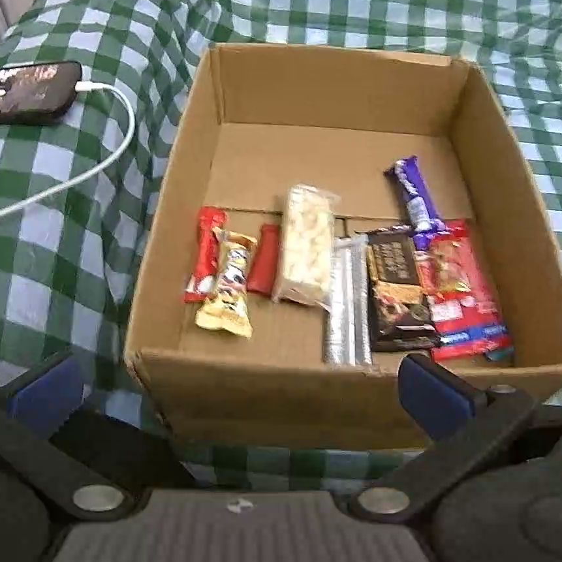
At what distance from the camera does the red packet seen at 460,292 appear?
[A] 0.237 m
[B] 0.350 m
[B]
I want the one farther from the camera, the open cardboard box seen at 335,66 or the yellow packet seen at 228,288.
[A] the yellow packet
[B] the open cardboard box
[B]
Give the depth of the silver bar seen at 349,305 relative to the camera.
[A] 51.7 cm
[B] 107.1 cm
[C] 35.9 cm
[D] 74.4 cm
[C]
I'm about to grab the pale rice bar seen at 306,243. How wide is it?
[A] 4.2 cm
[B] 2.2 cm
[A]
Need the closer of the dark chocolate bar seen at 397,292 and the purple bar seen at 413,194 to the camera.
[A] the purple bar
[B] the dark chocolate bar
[B]
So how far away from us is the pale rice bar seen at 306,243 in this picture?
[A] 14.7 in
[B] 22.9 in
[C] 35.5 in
[A]
